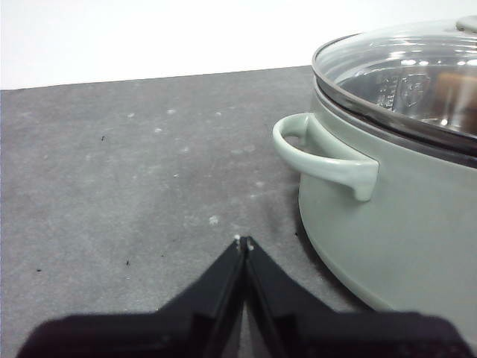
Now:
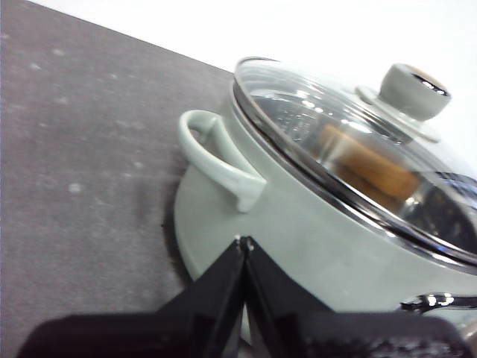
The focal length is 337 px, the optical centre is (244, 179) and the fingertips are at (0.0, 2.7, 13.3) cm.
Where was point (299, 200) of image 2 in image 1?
[425, 171]
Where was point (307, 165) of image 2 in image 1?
[420, 131]
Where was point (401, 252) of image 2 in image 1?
out of view
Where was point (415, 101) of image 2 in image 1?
out of view
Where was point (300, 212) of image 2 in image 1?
[431, 184]
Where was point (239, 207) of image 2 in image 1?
[358, 197]
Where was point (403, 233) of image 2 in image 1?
out of view
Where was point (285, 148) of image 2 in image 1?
[389, 122]
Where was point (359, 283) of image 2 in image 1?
out of view
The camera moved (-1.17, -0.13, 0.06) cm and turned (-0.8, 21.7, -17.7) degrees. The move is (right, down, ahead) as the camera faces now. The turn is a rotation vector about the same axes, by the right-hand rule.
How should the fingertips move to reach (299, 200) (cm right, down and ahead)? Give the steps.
In image 1: (425, 171)
Lens distortion: small, but the point shifts too little to triangulate reliably
Depth by eye ≈ 17.6 cm
Right of the camera = (x − centre x) × depth / focal length = (299 − 244) × 17.6 / 337 = 2.9 cm
Down from the camera = (y − centre y) × depth / focal length = (200 − 179) × 17.6 / 337 = 1.1 cm
Offset = (right, down, depth) − fingertips = (2.9, 1.1, 17.6) − (0.0, 2.7, 13.3) = (2.9, -1.6, 4.3) cm
Between the fingers? no
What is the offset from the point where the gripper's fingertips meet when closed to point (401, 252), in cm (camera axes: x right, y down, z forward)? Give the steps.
In image 1: out of view, so can't triangulate
Depth by eye ≈ 16.6 cm
Right of the camera = (x − centre x) × depth / focal length = (401 − 244) × 16.6 / 337 = 7.7 cm
Down from the camera = (y − centre y) × depth / focal length = (252 − 179) × 16.6 / 337 = 3.6 cm
Offset = (right, down, depth) − fingertips = (7.7, 3.6, 16.6) − (0.0, 2.7, 13.3) = (7.7, 0.9, 3.3) cm
Between the fingers? no
